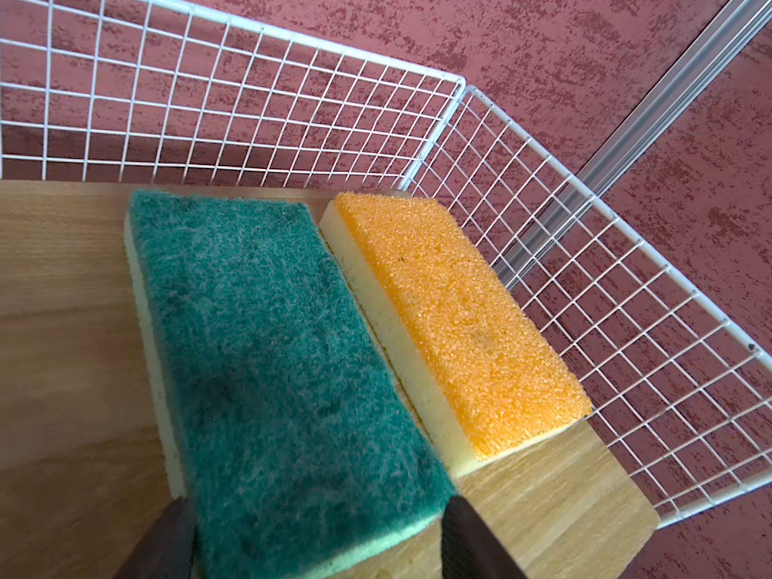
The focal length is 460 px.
To swap the dark green sponge located at (303, 462) and the orange-topped sponge located at (491, 387), which way should someone at the camera slide the dark green sponge located at (303, 462), right or left? Return JSON. Answer: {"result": "right"}
Moving leftward in the image from the dark green sponge located at (303, 462), is the gripper heading toward or away from the orange-topped sponge located at (491, 387)? Return JSON. Answer: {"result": "away from"}
